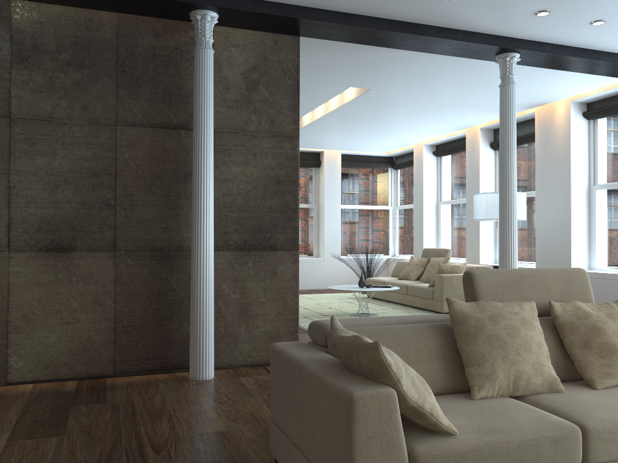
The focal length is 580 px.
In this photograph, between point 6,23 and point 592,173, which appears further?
point 592,173

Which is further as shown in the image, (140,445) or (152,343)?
(152,343)

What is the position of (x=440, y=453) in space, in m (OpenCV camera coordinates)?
(0.46, 0.78, 2.03)

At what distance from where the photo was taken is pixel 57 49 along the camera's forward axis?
446 centimetres

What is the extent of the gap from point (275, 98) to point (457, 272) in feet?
14.9

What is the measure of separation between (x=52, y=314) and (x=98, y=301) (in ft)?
1.11

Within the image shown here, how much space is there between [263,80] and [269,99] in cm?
17

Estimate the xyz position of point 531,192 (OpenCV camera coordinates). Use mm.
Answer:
(3534, -624, 9107)

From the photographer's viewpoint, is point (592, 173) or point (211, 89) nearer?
point (211, 89)

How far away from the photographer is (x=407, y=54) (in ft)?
19.3

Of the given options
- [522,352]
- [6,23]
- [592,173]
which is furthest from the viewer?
[592,173]

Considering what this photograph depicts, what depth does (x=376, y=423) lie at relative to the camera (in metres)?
1.95

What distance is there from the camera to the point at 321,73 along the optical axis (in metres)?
6.59

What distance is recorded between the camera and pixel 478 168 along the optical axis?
9.83 metres

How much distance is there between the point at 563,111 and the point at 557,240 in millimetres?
1799

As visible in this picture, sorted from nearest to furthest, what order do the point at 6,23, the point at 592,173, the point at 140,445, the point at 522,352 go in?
the point at 522,352 → the point at 140,445 → the point at 6,23 → the point at 592,173

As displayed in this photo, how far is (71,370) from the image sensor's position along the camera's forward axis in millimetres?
4471

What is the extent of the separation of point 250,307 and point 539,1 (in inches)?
135

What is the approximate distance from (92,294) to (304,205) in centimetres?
833

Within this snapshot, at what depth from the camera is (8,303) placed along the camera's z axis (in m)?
4.33

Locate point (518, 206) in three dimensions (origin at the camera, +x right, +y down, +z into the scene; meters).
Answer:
(2.77, -0.33, 7.59)

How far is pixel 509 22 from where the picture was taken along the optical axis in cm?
499

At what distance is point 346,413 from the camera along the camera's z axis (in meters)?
1.95
